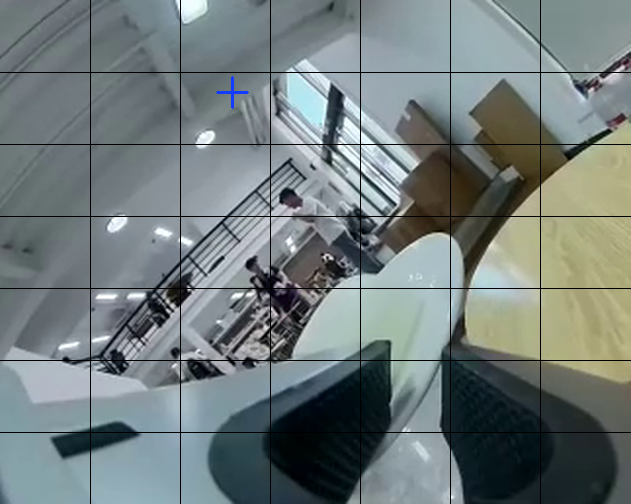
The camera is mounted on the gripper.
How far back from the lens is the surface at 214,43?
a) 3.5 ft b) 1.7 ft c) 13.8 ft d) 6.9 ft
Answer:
d
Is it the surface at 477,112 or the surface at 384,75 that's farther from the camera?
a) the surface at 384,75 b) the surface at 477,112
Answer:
a
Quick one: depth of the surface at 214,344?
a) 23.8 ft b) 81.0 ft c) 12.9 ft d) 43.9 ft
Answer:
a
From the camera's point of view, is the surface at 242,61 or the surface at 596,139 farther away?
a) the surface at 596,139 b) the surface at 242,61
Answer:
b
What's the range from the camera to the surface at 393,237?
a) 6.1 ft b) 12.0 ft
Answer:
b
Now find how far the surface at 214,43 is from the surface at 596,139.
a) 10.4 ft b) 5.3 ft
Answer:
a
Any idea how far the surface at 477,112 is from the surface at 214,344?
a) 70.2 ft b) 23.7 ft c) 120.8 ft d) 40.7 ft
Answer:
b
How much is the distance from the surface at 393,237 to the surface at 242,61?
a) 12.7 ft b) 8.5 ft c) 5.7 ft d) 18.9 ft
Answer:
b
